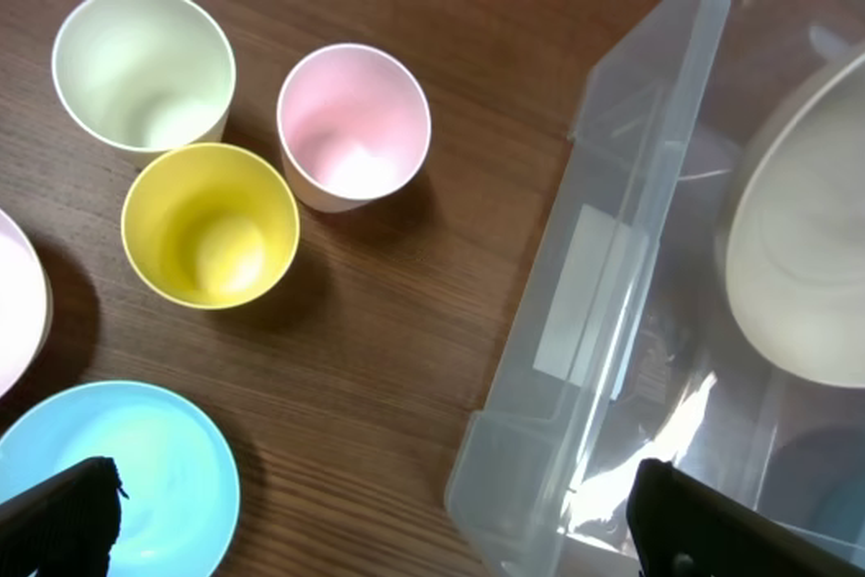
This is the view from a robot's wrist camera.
A person stands in front of the camera, facing it. Which of their hands, left or right, is nearer to the blue bowl at (126,420)? right
If someone pokes the left side of the yellow cup at (210,220) from the camera's perspective, does it slide closer or farther with respect to the pink cup at (353,104)? closer
Seen from the camera, does reaching the yellow cup at (210,220) from its left put the hand between the pink cup at (353,104) and the yellow cup at (210,220)? no
If the camera pans left, does the blue bowl at (126,420) leave the frame later or earlier than whatever is at the centre right now? later
